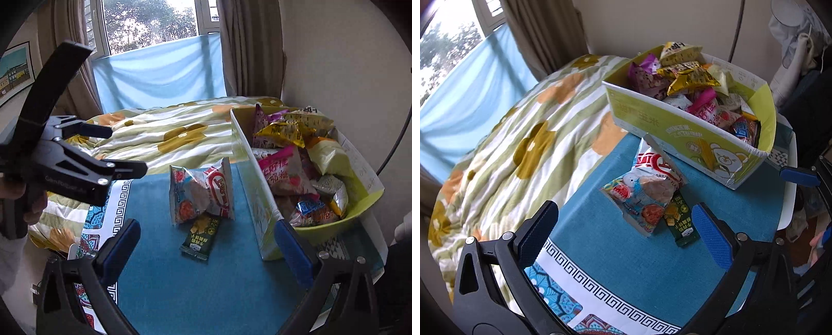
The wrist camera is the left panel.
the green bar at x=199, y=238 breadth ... 4.8cm.
